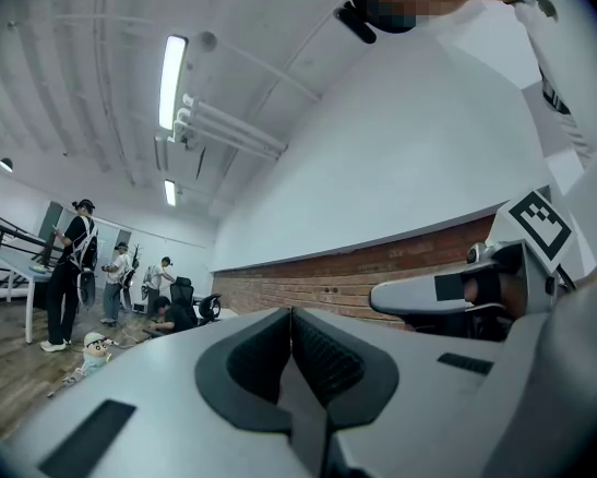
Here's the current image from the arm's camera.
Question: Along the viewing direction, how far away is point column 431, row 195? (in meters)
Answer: 0.577m from the camera.

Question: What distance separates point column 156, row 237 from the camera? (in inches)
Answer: 157.1in from the camera.

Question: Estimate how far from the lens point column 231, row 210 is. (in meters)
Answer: Maybe 3.802m.

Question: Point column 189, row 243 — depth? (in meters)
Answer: 4.566m from the camera.

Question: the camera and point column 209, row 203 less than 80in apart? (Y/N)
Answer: N

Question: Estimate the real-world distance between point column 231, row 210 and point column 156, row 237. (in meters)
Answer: About 2.717m, straight-line.

